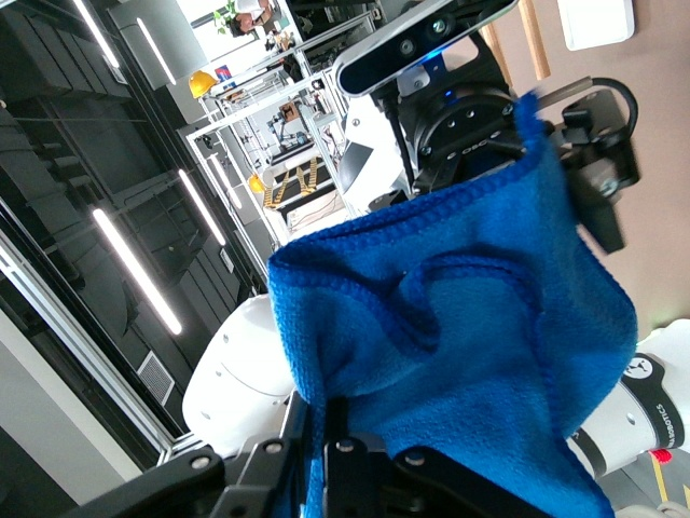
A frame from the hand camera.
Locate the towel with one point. (464,325)
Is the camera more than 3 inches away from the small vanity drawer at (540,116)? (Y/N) no small vanity drawer in this image
